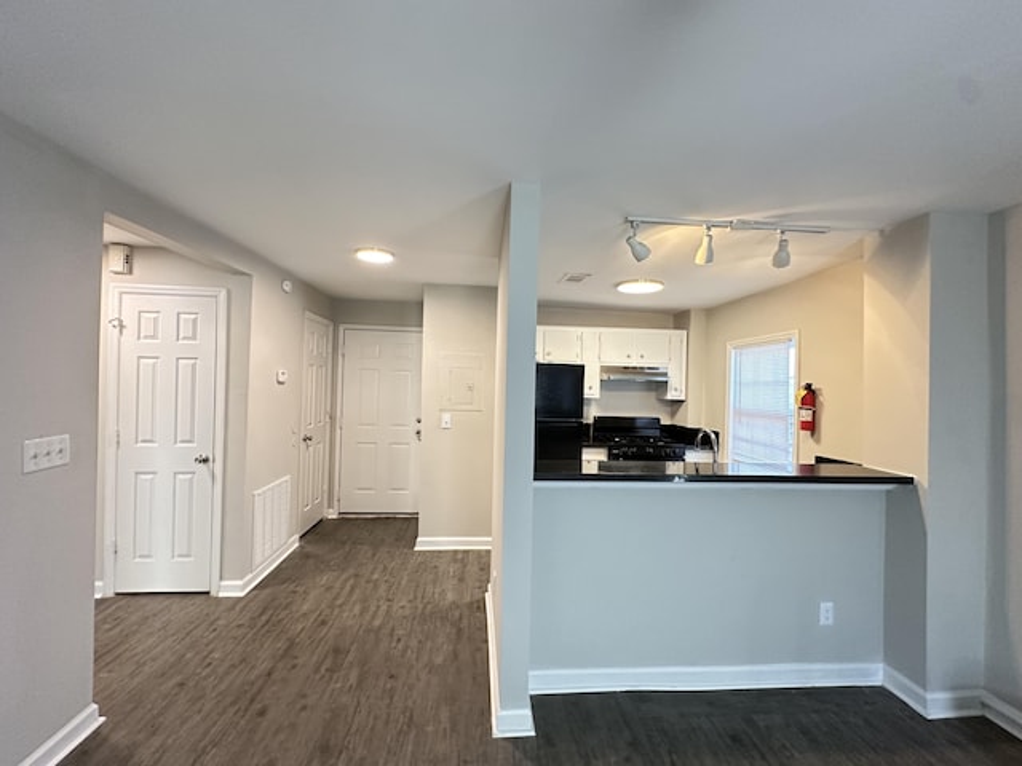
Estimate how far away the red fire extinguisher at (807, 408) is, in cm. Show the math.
Edges: (808, 382), (806, 432)
Real size ≈ 36.9 cm
Size in pixels = √((808 - 806)² + (432 - 382)²) = 50 px
Focal length ≈ 480 px
Distance = focal length · real size / size in pixels = 480 · 36.9 / 50 = 354.2 cm
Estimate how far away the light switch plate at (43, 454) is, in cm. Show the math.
Edges: (22, 458), (70, 450)
Real size ≈ 18.4 cm
Size in pixels = √((70 - 22)² + (458 - 450)²) = 49 px
Distance = focal length · real size / size in pixels = 480 · 18.4 / 49 = 180.2 cm
